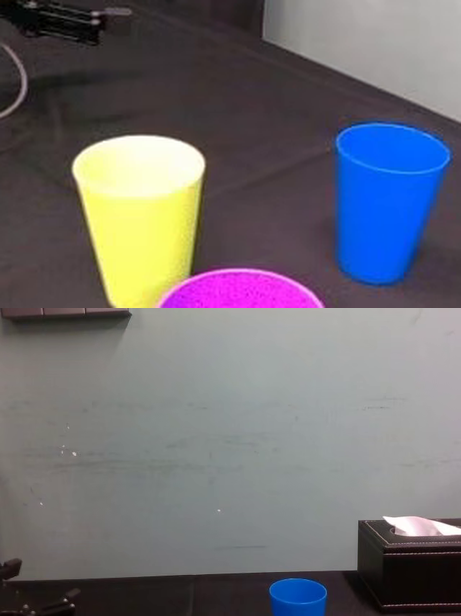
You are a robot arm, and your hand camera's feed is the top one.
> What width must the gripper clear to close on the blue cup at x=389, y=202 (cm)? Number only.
5.4
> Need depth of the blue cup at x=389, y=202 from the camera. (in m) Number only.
0.349
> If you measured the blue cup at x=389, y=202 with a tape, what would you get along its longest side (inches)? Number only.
3.8
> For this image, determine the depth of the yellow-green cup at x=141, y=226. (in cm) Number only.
30.5
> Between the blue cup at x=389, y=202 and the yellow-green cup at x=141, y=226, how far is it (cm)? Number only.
13.1
